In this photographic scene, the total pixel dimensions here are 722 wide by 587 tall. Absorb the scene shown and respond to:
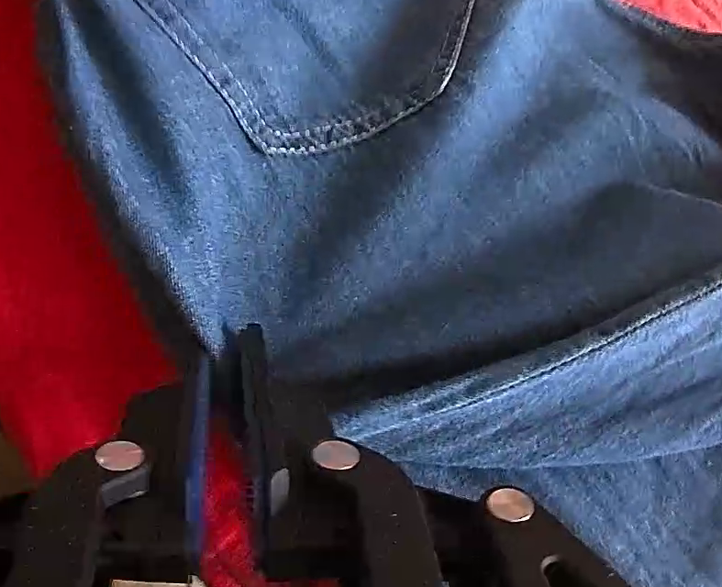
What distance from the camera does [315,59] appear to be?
15.3 cm

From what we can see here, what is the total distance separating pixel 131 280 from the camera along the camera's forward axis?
12.7cm

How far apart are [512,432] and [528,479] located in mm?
14

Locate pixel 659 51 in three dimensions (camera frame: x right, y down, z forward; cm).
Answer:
(11.6, -8.0, 17.5)

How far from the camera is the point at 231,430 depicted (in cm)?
12.5

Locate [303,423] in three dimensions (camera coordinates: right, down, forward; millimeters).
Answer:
(-9, 22, 93)

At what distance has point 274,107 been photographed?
145 mm

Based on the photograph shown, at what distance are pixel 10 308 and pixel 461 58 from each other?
0.148 metres

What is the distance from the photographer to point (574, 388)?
5.01 inches

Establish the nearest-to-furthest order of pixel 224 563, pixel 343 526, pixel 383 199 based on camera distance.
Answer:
pixel 343 526 < pixel 224 563 < pixel 383 199

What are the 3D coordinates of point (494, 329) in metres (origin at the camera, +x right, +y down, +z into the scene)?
(0.032, 0.009, 0.133)

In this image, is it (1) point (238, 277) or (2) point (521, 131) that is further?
(2) point (521, 131)

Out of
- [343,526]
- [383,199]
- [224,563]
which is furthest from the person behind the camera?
[383,199]

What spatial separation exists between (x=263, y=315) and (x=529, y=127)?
92 mm

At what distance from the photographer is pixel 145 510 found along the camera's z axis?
0.236 feet

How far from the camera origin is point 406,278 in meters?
0.138

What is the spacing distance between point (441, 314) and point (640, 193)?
0.072 m

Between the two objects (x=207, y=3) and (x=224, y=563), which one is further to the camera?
(x=207, y=3)

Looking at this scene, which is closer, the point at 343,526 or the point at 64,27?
the point at 343,526

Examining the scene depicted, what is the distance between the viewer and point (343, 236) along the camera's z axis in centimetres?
13.8

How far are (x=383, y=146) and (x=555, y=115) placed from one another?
55 millimetres

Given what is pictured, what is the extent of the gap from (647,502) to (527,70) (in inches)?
4.94

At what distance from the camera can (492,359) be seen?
130 mm
